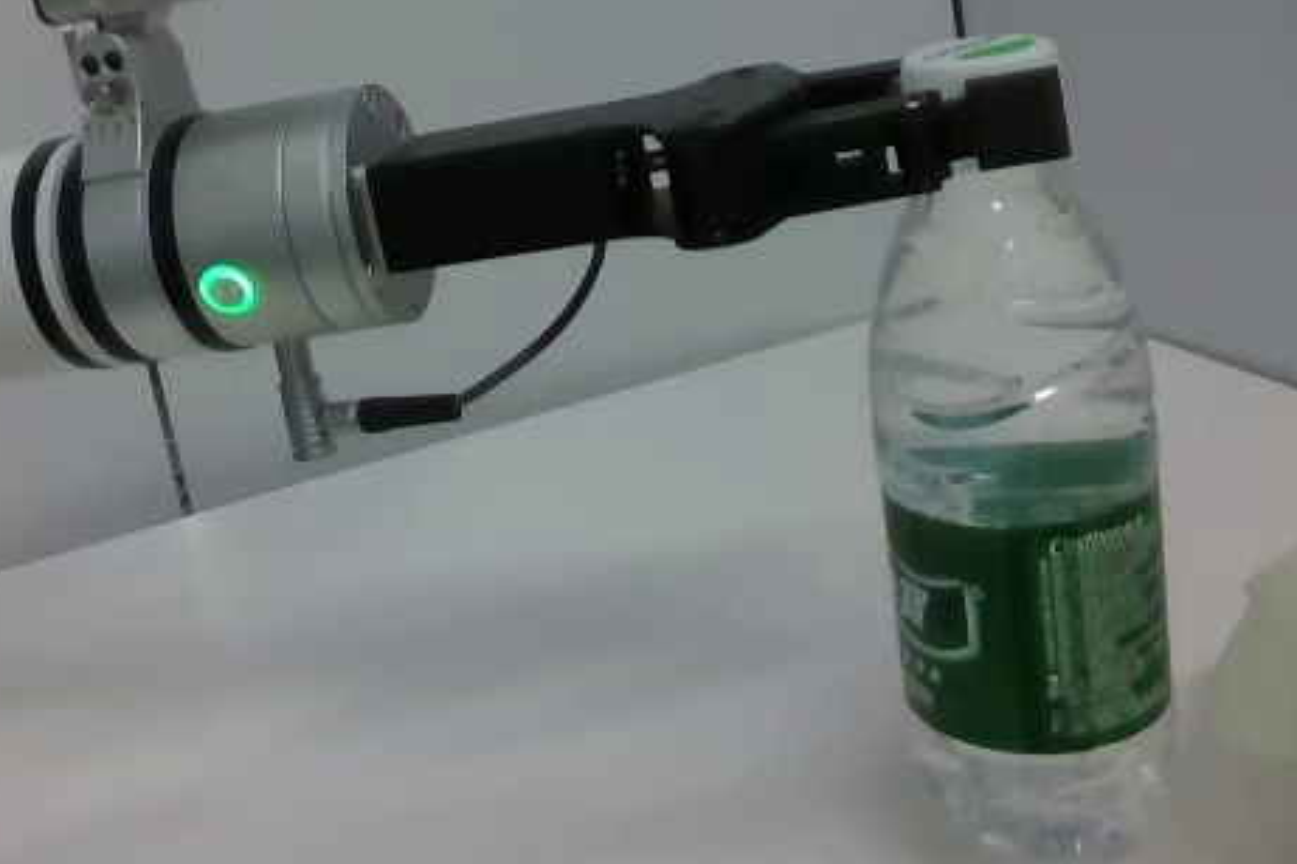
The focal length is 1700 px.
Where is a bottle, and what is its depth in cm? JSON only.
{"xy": [1011, 375], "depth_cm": 37.6}
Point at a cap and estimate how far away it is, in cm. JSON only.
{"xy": [943, 66], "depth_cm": 37.1}
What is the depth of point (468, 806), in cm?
48.6
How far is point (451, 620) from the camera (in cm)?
60.5
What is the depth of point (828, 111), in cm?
38.3
